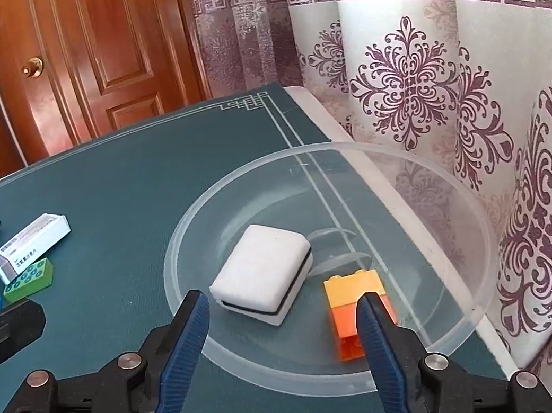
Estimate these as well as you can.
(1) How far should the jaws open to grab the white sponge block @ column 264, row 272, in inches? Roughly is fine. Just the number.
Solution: 2
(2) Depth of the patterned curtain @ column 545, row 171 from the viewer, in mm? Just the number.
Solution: 107
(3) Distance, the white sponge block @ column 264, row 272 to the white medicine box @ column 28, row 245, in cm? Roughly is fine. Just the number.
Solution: 26
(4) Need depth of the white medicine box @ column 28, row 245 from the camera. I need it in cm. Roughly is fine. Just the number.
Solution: 26
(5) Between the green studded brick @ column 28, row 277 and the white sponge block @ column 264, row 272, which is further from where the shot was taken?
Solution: green studded brick
